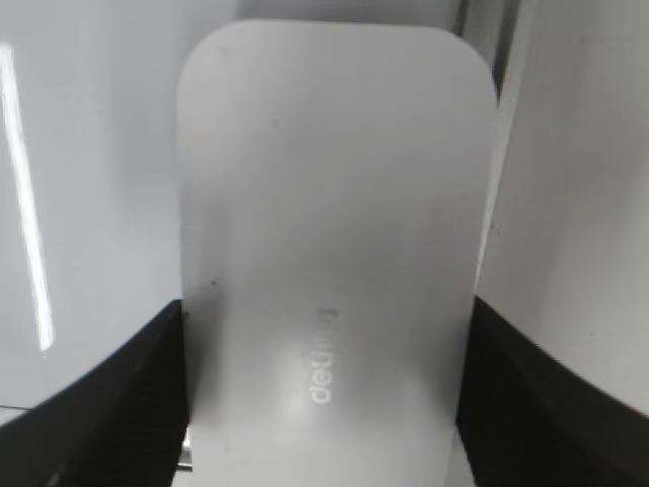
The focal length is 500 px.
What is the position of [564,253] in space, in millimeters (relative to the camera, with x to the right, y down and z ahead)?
(76, 9, 160)

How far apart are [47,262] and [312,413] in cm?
11.3

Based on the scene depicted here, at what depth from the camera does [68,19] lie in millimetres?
141

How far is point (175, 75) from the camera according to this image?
14.4 cm

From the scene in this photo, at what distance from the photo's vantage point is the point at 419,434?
0.111m

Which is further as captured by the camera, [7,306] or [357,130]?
[7,306]

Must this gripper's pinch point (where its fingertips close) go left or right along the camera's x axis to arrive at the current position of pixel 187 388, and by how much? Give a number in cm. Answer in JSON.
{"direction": "left", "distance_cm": 2.8}

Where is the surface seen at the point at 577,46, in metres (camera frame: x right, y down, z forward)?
(0.069, -0.049, 0.138)

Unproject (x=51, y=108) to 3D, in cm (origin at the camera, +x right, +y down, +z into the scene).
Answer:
(-8.2, -3.5, 15.0)

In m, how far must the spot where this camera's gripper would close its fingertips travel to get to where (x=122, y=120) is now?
0.088

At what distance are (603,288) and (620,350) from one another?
25 mm

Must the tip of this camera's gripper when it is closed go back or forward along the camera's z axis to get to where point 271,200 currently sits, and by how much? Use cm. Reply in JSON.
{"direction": "back", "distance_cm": 2.2}

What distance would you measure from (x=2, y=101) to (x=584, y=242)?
0.602 feet

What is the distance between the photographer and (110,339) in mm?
178

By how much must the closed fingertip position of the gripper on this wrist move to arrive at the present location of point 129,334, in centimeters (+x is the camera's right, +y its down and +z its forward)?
(-6.9, 1.3, 5.6)

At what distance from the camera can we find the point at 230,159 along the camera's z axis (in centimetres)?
9.7

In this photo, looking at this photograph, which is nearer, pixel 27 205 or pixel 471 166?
pixel 471 166

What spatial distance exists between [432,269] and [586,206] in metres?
0.078

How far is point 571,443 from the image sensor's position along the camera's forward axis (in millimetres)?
65

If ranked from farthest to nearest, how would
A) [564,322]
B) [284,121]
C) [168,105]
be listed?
[564,322] > [168,105] > [284,121]

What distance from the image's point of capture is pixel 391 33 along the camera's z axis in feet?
0.306

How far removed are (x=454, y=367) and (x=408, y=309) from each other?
1.7 centimetres

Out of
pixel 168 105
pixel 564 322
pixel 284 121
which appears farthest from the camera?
pixel 564 322

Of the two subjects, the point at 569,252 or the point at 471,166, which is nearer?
the point at 471,166

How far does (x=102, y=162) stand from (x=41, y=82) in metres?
0.028

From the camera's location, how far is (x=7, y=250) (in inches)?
6.63

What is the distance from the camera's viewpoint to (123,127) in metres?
0.151
